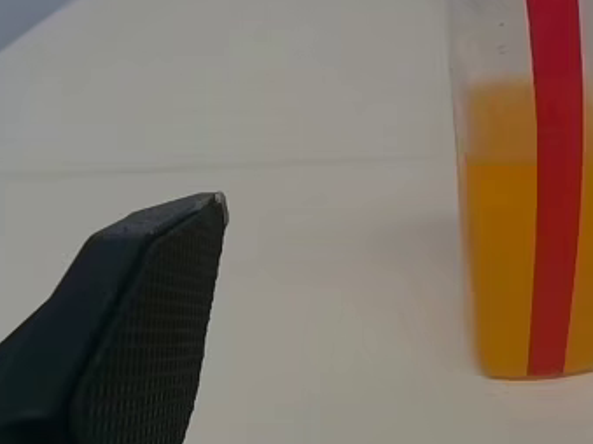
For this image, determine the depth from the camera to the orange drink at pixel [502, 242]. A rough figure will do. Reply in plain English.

From the lens, the orange drink at pixel [502, 242] is about 18 cm away.

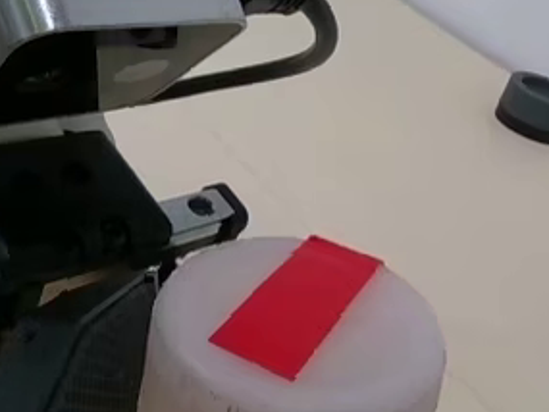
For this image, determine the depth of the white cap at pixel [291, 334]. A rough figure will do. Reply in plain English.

From the lens, the white cap at pixel [291, 334] is about 10 cm away.

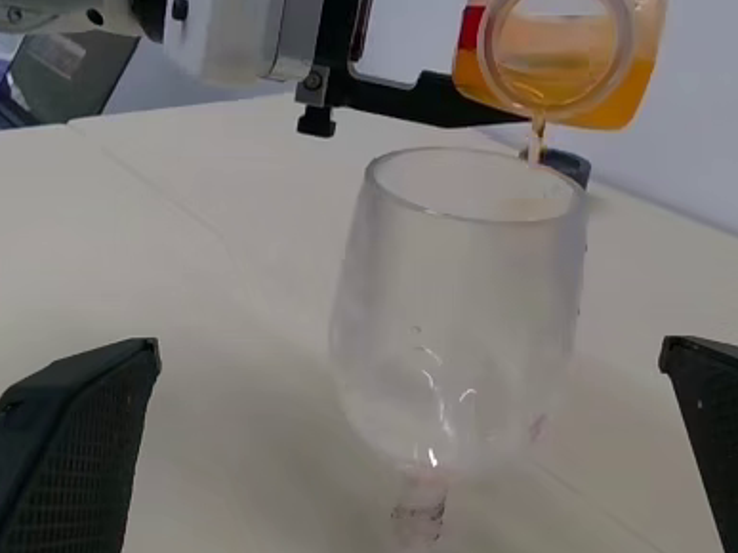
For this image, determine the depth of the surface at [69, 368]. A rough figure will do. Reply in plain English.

From the lens, the surface at [69, 368] is about 8 cm away.

